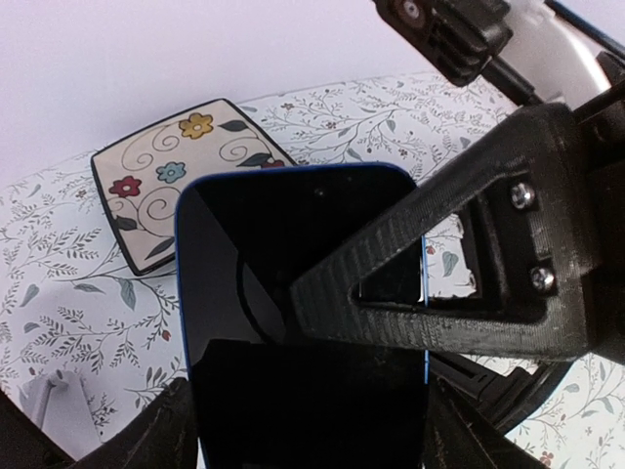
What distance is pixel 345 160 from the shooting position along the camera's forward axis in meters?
0.409

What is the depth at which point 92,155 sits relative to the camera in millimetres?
367

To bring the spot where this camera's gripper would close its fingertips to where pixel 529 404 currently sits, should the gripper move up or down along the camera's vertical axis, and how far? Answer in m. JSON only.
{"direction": "down", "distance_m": 0.032}

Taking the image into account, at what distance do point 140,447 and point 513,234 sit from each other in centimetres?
10.2

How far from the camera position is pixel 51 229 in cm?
32.1

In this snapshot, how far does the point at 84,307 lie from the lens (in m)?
0.273

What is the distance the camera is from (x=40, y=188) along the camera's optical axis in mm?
356

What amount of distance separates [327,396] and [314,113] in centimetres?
43.4

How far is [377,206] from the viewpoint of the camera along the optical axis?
0.093m

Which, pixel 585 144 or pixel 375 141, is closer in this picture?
pixel 585 144

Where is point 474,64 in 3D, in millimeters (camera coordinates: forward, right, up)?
(94, 55, 55)

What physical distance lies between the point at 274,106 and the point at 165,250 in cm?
27.5

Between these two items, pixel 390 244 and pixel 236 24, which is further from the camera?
pixel 236 24

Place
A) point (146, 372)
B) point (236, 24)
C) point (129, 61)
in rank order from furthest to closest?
point (236, 24) → point (129, 61) → point (146, 372)

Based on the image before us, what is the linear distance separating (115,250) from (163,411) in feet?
0.974

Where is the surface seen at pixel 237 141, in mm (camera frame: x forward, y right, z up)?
(401, -90, 111)

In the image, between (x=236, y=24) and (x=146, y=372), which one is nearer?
(x=146, y=372)

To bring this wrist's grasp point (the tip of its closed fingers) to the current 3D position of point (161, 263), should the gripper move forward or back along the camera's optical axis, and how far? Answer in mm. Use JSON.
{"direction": "forward", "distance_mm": 199}

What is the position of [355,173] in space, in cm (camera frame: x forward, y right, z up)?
(9.4, 1.3, 1.6)

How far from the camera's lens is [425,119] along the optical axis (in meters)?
0.479

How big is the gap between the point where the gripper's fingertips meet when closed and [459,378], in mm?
164

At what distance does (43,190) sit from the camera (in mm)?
354

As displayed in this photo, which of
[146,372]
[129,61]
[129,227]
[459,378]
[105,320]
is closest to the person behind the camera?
[459,378]

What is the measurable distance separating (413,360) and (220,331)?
0.184 ft

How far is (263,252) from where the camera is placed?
9.3cm

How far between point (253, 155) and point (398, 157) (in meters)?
0.187

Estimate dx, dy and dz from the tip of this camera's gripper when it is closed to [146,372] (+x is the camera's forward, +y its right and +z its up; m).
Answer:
(0.153, -0.141, -0.072)
